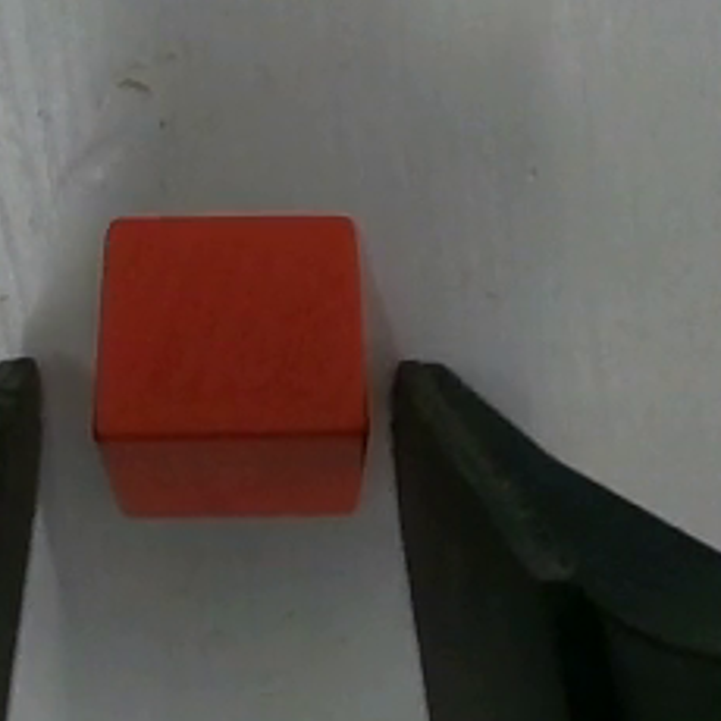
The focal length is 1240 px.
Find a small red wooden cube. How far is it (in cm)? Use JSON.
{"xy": [227, 321], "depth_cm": 13.9}
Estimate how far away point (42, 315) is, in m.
0.15
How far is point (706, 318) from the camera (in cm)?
14.7
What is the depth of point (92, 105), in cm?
14.5
